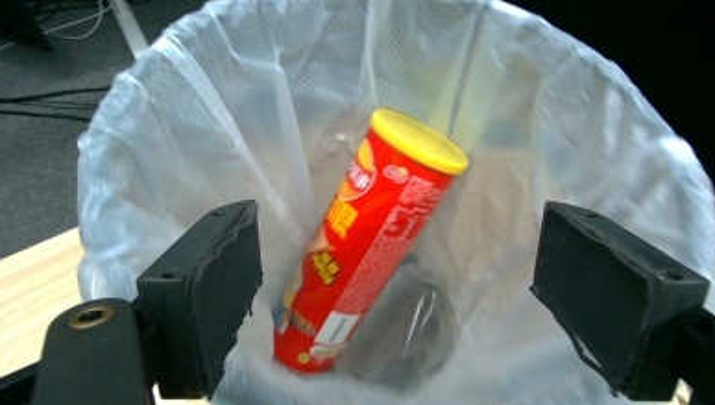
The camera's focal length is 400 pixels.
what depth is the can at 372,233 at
about 21.7 cm

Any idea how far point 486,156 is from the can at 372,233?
about 8.4 cm

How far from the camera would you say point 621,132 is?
about 18.5 cm

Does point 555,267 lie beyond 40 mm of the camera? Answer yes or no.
yes

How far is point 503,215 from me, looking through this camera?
about 23.5 cm

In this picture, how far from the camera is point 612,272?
about 7.6 cm

